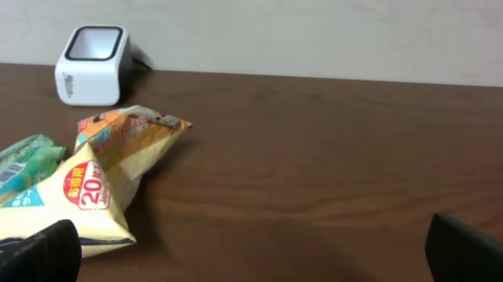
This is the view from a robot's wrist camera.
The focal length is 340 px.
**Toward which side of the photo does the yellow snack bag near x=127, y=136 have to be moved to sit in line with the gripper?**
Right.

**Suppose the gripper extends 0.1m forward. Do the fingertips end up beyond the point level with the yellow snack bag near x=127, y=136? Reply YES or NO.**
NO.

